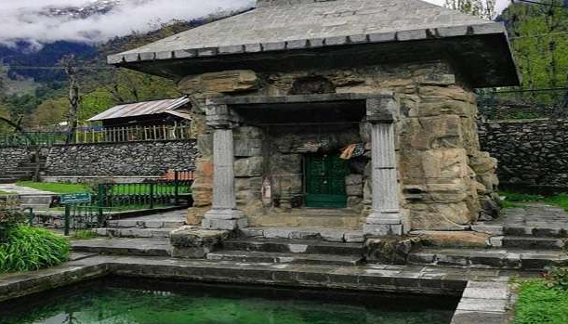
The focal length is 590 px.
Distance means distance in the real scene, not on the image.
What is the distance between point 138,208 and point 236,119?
18.6 feet

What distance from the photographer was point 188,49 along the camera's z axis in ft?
30.4

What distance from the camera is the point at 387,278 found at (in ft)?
23.6

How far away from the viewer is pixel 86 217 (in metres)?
12.0

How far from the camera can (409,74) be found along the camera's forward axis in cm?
913

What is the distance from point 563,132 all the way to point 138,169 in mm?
17420

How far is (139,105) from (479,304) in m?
28.8

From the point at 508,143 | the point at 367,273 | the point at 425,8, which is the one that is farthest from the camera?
the point at 508,143

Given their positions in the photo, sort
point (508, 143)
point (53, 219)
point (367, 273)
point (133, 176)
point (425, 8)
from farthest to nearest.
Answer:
point (133, 176), point (508, 143), point (53, 219), point (425, 8), point (367, 273)

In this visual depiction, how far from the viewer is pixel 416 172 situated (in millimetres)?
9151

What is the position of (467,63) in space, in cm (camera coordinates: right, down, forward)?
(304, -164, 979)

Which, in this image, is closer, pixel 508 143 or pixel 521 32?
pixel 508 143

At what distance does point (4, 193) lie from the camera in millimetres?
18940

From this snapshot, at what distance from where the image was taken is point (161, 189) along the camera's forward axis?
633 inches

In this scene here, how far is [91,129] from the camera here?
31332mm

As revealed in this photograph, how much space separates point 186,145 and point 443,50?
17.9 meters

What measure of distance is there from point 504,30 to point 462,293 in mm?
3559

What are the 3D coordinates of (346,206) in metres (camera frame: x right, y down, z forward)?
(1.11, 0.80, 10.54)

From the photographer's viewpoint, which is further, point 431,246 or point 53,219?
point 53,219

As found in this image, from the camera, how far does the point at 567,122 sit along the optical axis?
16.1m

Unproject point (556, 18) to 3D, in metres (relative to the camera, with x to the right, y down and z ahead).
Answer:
(12.73, -6.74, 27.61)

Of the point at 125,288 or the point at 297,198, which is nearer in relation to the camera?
the point at 125,288

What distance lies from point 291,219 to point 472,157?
3.90 meters
